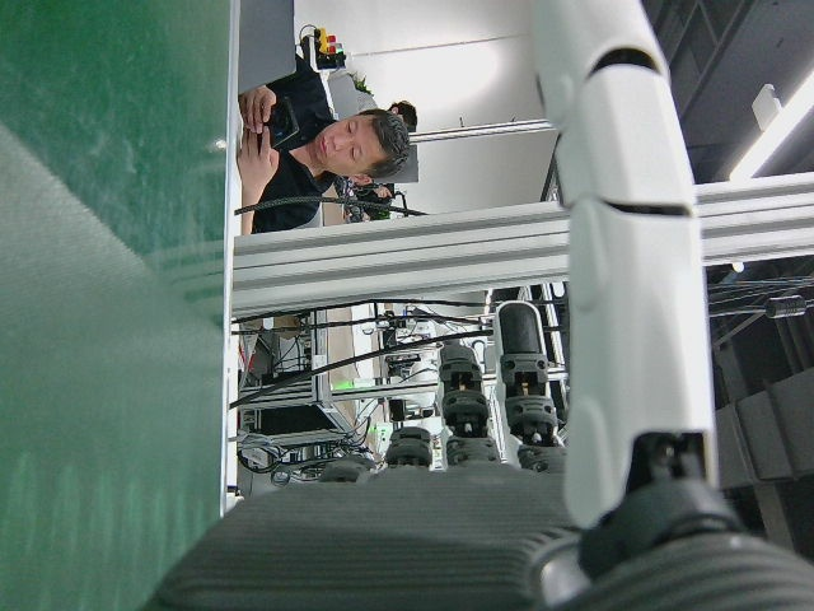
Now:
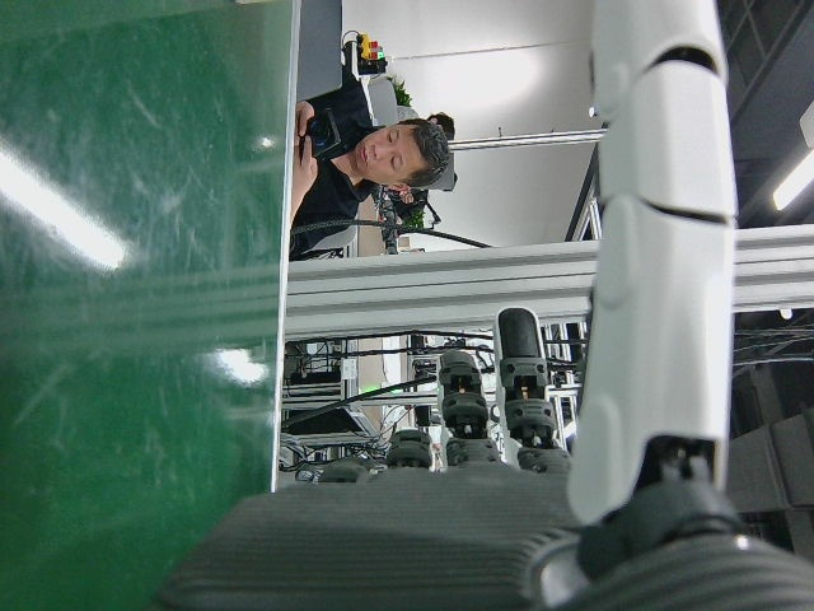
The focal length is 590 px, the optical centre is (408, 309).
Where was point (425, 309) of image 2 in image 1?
[390, 276]
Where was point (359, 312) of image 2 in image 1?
[322, 281]
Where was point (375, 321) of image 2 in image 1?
[339, 290]
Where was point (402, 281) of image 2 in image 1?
[364, 249]
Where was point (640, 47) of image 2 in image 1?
moved
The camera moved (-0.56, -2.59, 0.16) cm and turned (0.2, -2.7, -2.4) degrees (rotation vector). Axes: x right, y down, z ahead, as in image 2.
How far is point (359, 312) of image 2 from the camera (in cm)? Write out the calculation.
Same point in image 1: (322, 281)
Lens distortion: small
Without the rotation = (322, 281) rotated by (-0.2, 2.7, 2.4) degrees = (351, 280)
Shift in y = 280 - 312 = -32 px
Pixels from centre = 280 - 309 = -29 px
Depth = (focal length * move down - pixels from centre * move ahead) / shift = (590 * (-2.59) - (-29) * 0.16) / (-32) = (-1528.1 - (-4.64)) / (-32) = -1523.46 / (-32) = 47.6 cm
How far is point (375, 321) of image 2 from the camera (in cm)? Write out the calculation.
Same point in image 1: (339, 290)
Lens distortion: small
Without the rotation = (339, 290) rotated by (-0.2, 2.7, 2.4) degrees = (368, 290)
Shift in y = 290 - 321 = -31 px
Pixels from centre = 290 - 309 = -19 px
Depth = (focal length * move down - pixels from centre * move ahead) / shift = (590 * (-2.59) - (-19) * 0.16) / (-31) = (-1528.1 - (-3.04)) / (-31) = -1525.06 / (-31) = 49.2 cm
